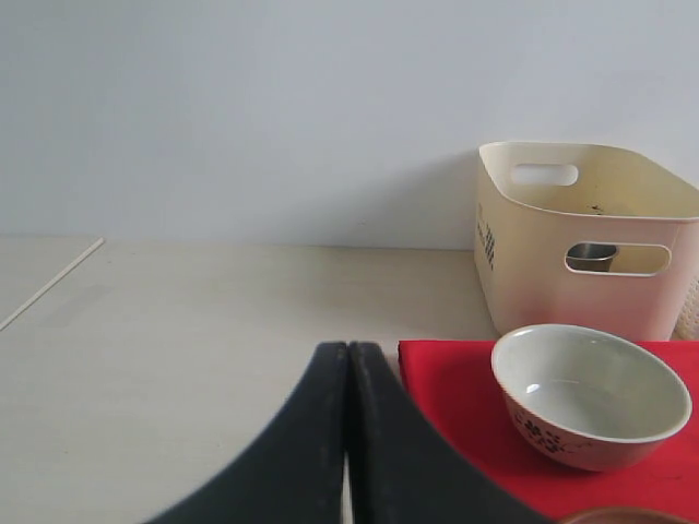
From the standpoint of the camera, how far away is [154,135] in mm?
665

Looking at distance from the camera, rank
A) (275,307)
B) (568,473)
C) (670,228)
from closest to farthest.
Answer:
(568,473) → (670,228) → (275,307)

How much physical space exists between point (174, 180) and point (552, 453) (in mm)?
531

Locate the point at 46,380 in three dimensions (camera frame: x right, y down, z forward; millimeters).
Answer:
(-257, 122, 463)

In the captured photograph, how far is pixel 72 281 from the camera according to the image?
2.033 ft

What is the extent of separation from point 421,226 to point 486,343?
0.759 feet

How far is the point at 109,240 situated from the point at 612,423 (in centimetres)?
61.7

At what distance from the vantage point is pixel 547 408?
0.407 metres

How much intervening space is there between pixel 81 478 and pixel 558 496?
316 millimetres

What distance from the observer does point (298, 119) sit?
0.647 metres

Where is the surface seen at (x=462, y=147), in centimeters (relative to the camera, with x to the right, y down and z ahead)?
(13.8, -10.8, 64.7)

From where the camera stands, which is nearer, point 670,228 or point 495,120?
point 670,228

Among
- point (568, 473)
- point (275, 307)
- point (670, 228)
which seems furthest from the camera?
point (275, 307)

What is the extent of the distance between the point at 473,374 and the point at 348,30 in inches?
15.42

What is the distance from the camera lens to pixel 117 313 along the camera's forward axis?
1.831ft

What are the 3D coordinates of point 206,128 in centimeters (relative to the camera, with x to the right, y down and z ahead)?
(-17.1, -13.4, 65.7)

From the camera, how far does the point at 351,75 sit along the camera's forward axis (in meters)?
0.621

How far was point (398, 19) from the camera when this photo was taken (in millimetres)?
592

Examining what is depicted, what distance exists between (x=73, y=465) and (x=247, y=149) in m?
0.397

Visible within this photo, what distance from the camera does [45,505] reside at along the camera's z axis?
35.2 cm

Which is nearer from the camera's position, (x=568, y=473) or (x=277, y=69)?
(x=568, y=473)

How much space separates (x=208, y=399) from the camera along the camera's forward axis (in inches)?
17.38
